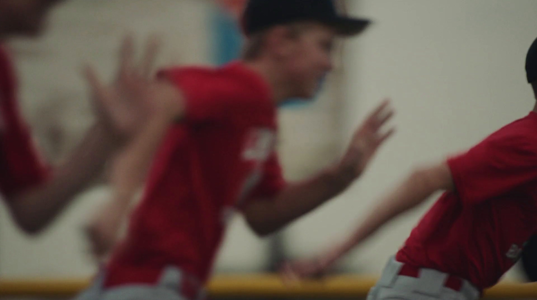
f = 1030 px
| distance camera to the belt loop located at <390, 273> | 181 cm |
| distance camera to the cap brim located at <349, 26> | 189 cm |
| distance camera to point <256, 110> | 172 cm |
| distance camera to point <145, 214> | 168 cm |
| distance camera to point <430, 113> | 248 cm |
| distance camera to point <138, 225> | 168 cm |
